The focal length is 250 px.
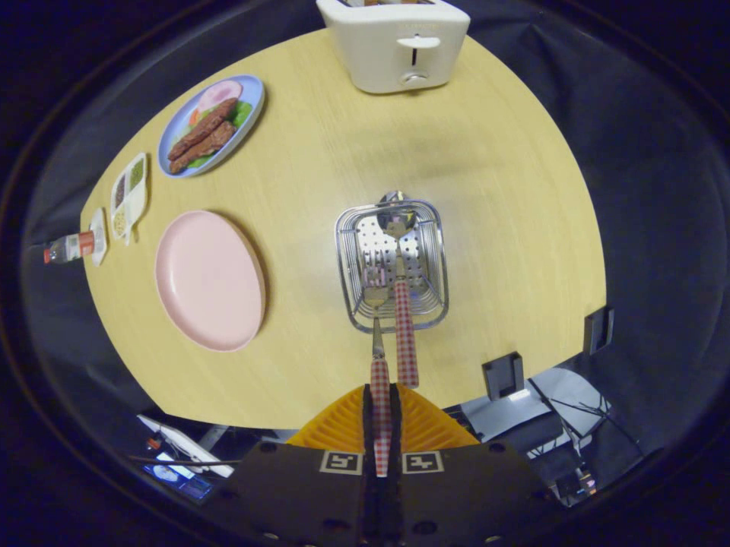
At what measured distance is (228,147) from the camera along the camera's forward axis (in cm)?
23.5

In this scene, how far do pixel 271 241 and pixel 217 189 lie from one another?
0.129 meters

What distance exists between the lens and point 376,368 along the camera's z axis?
143 millimetres

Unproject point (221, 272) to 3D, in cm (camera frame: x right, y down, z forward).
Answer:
(-19.2, -0.3, 28.6)

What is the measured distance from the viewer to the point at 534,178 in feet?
0.755

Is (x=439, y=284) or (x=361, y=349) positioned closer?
(x=439, y=284)

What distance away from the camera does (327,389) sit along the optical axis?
307 mm

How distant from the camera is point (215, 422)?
379 mm

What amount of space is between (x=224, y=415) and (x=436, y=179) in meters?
0.608

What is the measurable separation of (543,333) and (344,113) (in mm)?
418

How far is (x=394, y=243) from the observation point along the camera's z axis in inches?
9.46

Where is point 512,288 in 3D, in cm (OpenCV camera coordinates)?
(17.5, 2.0, 25.3)

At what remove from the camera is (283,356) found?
0.304 meters

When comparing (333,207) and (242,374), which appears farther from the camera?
(242,374)

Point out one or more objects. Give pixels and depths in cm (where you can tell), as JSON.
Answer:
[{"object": "toaster", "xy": [396, 45]}, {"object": "fork", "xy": [376, 333]}, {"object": "spoon", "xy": [401, 303]}, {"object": "pink plate", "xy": [210, 279], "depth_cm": 29.1}, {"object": "wire holder", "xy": [391, 262]}]

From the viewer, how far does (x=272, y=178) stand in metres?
0.264
